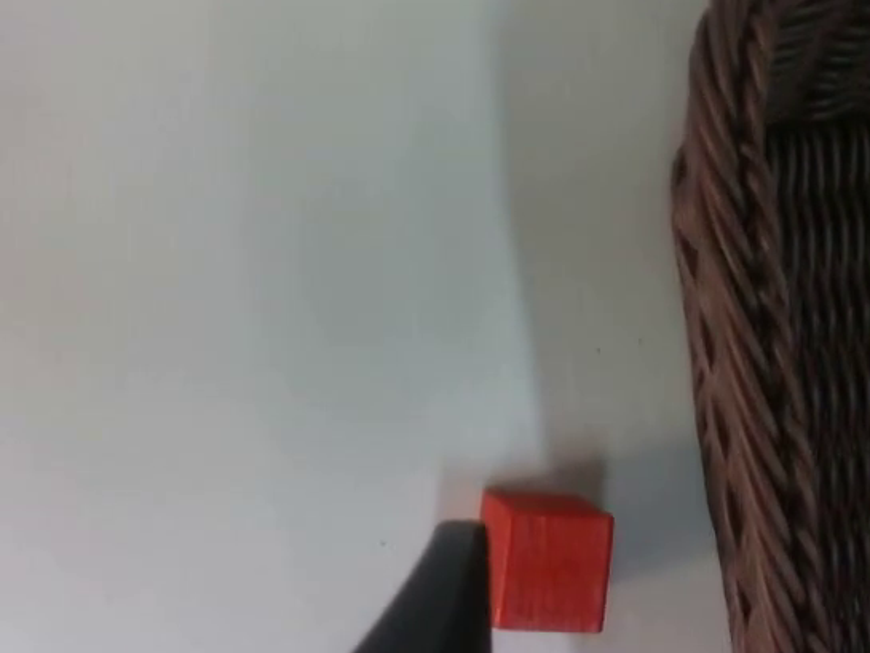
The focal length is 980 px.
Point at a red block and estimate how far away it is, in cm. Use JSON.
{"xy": [551, 540], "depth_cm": 23.6}
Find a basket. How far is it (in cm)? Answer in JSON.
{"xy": [850, 168], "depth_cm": 28.2}
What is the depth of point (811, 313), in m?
0.279
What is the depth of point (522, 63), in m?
0.266
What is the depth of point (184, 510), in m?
0.239
